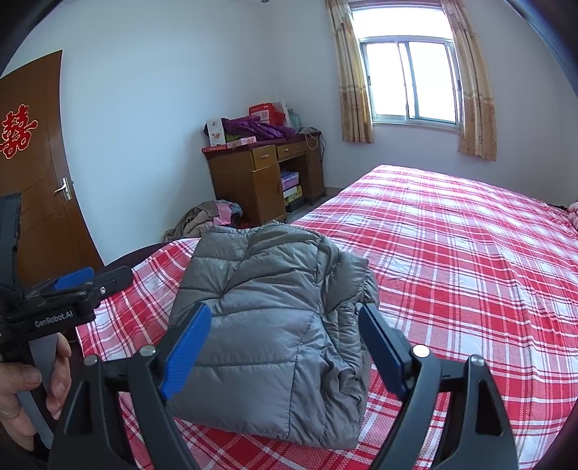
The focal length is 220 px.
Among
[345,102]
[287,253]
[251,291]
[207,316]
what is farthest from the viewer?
[345,102]

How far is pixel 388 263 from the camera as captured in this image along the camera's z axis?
0.421 meters

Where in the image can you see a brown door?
(36, 181)

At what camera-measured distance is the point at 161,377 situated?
0.213 ft

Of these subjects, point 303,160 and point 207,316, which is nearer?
point 207,316

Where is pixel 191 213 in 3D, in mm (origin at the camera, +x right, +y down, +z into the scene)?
(-722, -272, 1667)

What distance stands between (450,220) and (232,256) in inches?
25.59

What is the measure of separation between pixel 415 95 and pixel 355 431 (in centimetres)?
239.5

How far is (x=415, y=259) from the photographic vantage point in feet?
1.364

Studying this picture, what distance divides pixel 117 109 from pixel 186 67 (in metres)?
0.727

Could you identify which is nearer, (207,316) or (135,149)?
(207,316)

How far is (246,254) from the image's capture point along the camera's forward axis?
0.336 metres

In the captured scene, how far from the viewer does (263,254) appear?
0.308 meters

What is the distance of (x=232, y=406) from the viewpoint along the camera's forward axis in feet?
0.512

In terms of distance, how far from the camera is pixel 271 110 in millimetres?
1928

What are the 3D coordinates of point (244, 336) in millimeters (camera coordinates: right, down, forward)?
(-37, 88, 204)

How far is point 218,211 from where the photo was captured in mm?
1654

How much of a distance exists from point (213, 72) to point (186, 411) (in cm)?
233.1
